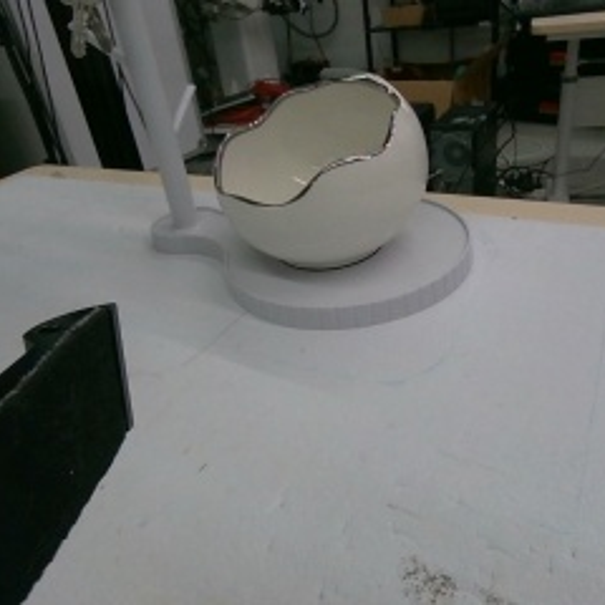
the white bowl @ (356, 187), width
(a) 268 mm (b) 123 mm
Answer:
b
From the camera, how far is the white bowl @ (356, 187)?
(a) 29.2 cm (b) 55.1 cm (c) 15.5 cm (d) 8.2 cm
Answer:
a
